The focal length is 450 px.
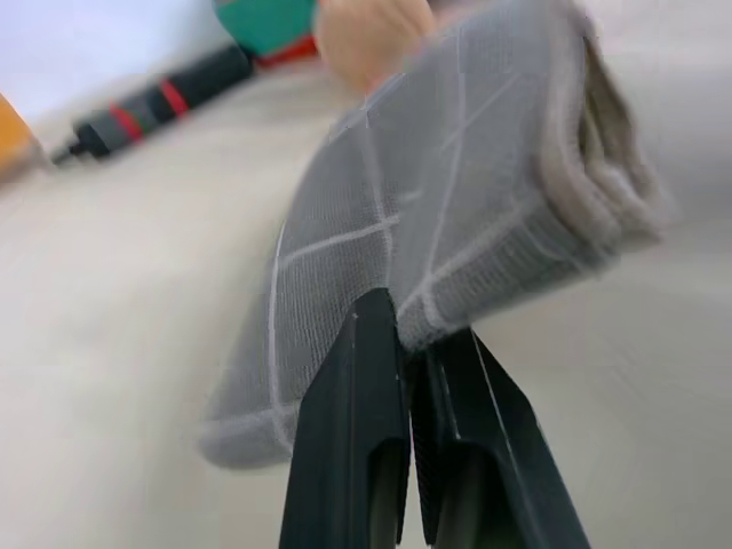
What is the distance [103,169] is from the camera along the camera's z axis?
0.403m

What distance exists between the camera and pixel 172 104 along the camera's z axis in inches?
15.27

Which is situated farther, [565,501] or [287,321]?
[287,321]

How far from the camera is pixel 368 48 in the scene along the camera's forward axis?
27.4 cm

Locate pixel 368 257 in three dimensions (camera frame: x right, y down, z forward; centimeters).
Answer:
(0.1, -0.5, 11.7)

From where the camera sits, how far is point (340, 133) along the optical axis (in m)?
0.151

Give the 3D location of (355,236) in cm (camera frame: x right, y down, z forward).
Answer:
(-0.3, -1.1, 12.3)

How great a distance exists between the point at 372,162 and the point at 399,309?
7.0 cm

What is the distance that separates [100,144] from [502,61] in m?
0.394

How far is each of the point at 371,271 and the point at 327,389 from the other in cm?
5.4

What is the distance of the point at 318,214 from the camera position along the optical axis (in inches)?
5.37

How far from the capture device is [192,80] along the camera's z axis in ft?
1.271

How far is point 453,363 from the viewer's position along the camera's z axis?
66 mm

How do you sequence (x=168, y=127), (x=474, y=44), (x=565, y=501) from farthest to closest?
(x=168, y=127)
(x=474, y=44)
(x=565, y=501)

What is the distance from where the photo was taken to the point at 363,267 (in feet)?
0.383

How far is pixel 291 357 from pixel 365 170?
0.189 ft

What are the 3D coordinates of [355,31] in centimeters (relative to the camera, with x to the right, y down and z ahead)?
(-0.5, -14.6, 26.6)

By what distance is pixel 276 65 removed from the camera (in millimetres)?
430

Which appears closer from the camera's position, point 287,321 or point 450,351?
point 450,351

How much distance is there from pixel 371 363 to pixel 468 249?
21 mm

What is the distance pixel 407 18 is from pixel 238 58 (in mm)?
188

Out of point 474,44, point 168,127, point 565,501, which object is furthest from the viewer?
point 168,127

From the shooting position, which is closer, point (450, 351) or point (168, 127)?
point (450, 351)
